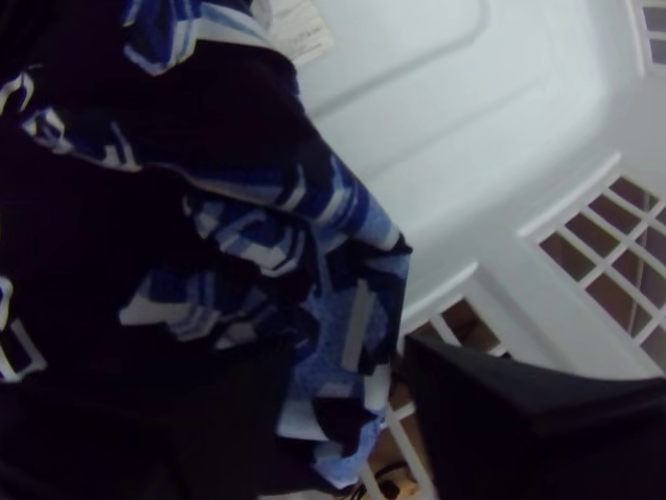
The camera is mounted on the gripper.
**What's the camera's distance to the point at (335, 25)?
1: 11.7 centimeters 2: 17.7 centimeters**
1

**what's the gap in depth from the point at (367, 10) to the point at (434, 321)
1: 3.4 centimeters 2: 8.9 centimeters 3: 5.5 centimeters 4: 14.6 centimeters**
1

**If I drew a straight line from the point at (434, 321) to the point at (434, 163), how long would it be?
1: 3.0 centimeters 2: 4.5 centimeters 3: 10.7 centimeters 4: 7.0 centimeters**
4

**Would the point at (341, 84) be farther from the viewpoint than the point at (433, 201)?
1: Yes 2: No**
2

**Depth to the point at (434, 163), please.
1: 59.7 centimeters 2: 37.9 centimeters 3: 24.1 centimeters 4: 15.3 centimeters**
4

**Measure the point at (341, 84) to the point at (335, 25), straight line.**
2.4 centimeters.

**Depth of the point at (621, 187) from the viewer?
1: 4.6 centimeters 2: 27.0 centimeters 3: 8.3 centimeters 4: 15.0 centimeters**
4

